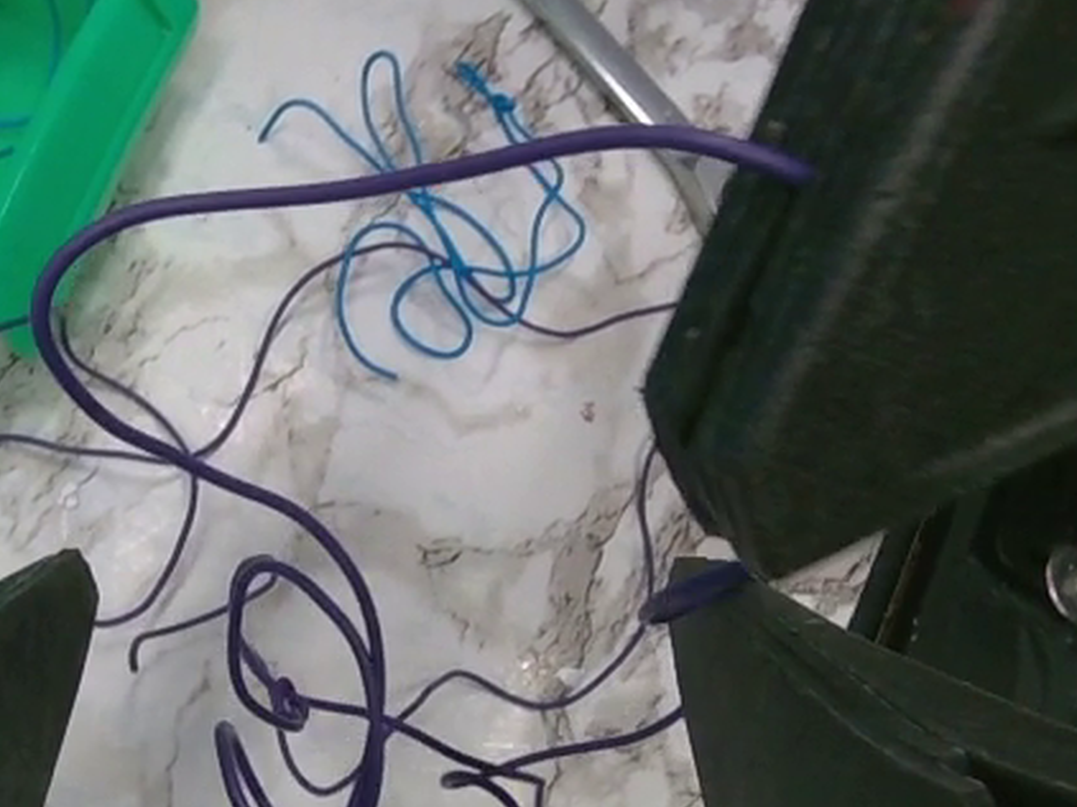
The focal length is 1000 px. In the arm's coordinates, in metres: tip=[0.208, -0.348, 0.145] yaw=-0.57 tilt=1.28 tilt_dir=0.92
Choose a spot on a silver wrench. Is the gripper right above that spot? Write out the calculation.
Silver wrench: pixel (639, 103)
Spot straight below the gripper: (280, 711)
Gap right in the picture ~ 0.113 m
Gap up in the picture ~ 0.213 m
Picture right, in the arm's axes = (cos(yaw), sin(yaw)) = (cos(-0.57), sin(-0.57)) = (0.842, -0.540)
Picture up, in the arm's axes = (-sin(yaw), cos(yaw)) = (0.540, 0.842)
Move = gap right * picture right + gap up * picture up = 0.113 * (0.842, -0.540) + 0.213 * (0.540, 0.842) = (0.210, 0.118) m
Goal = tip + move = (0.208, -0.348) + (0.210, 0.118) = (0.418, -0.230) m
Length of the move = sqrt(0.210**2 + 0.118**2) = 0.241 m
Lined up (within 0.02 m)? 0.241 >= 0.02, so no
